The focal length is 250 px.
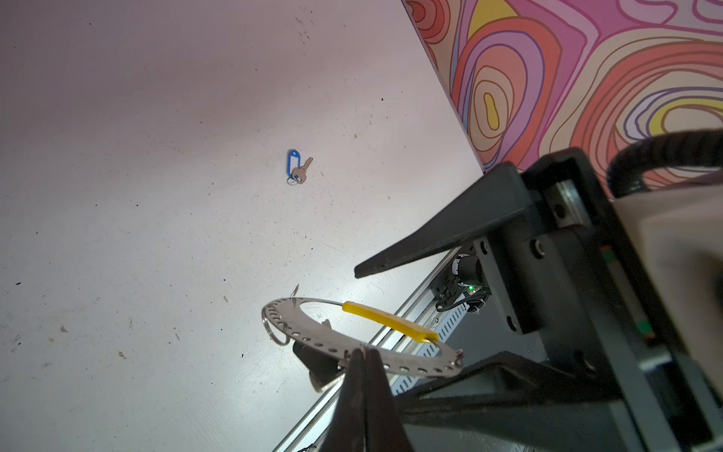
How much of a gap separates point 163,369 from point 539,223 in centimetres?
44.1

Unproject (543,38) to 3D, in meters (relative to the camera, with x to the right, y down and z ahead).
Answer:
(0.379, -0.359, 0.530)

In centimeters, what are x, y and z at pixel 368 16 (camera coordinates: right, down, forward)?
(1.1, -43.5, 57.3)

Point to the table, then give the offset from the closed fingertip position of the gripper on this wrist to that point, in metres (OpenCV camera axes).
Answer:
[156,196], offset (-0.285, -0.084, 0.255)

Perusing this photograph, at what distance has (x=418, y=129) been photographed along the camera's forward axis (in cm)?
60.4

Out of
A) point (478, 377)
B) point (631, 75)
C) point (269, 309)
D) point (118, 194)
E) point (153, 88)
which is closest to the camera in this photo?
point (478, 377)

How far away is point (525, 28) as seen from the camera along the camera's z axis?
0.543 m

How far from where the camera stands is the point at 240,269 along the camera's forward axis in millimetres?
387

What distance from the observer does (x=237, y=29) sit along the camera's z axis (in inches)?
16.90

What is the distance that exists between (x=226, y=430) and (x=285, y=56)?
571 millimetres

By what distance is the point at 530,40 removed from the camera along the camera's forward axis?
548 mm

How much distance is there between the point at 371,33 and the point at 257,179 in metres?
0.414

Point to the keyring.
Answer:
(312, 340)

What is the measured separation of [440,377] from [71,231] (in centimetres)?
43.5

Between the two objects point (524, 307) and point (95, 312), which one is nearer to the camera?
point (524, 307)

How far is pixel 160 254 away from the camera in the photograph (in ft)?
1.126

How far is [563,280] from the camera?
3.60 inches

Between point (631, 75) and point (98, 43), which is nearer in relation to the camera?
point (98, 43)

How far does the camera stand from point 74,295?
11.81 inches

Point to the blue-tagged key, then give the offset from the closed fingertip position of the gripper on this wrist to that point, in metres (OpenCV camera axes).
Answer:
(298, 168), offset (-0.114, -0.140, 0.354)
